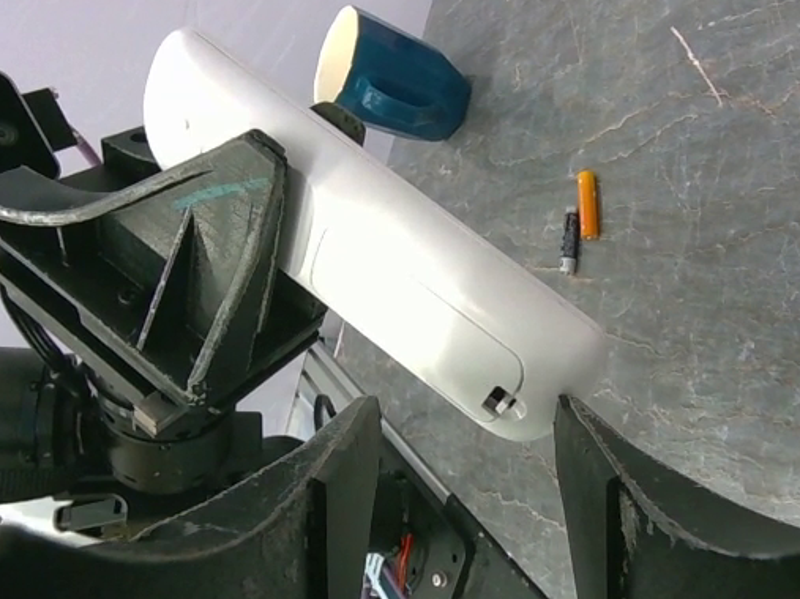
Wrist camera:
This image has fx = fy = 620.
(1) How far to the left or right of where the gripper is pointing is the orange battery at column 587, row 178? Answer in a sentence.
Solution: That's 75 mm to the right.
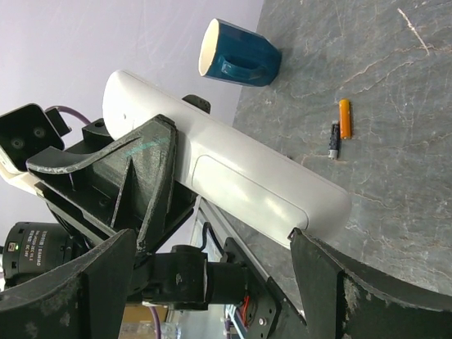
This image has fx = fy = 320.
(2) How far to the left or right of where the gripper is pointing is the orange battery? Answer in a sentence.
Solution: That's 141 mm to the right.
